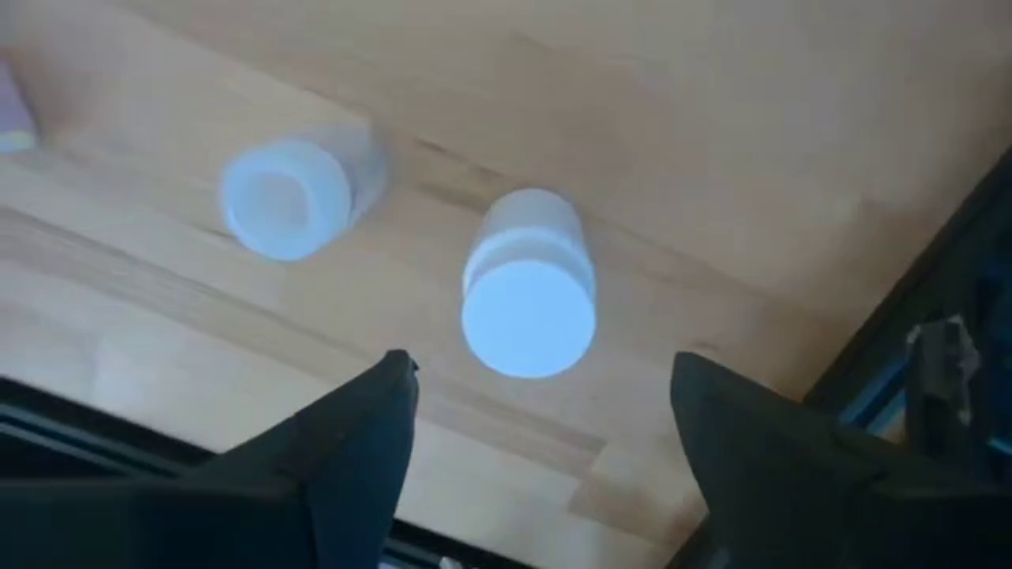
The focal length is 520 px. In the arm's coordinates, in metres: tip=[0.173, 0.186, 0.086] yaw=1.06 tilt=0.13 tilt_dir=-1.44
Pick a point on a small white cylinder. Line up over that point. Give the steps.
Small white cylinder: at (528, 313)
Spot straight below the gripper: (556, 324)
Offset right in the image ~ -0.007 m
Offset up in the image ~ 0.003 m
Image right, in the arm's axes = (cos(yaw), sin(yaw)) = (cos(1.06), sin(1.06)) = (0.489, 0.872)
Image up, in the arm's axes = (-sin(yaw), cos(yaw)) = (-0.872, 0.489)
Move = offset right * image right + offset up * image up = -0.007 * (0.489, 0.872) + 0.003 * (-0.872, 0.489) = (-0.006, -0.005) m
New position = tip + move = (0.173, 0.186) + (-0.006, -0.005) = (0.167, 0.181) m
Distance to move = sqrt((-0.006)**2 + (-0.005)**2) = 0.008 m
Already lined up (within 0.02 m)? 0.008 < 0.02, so yes
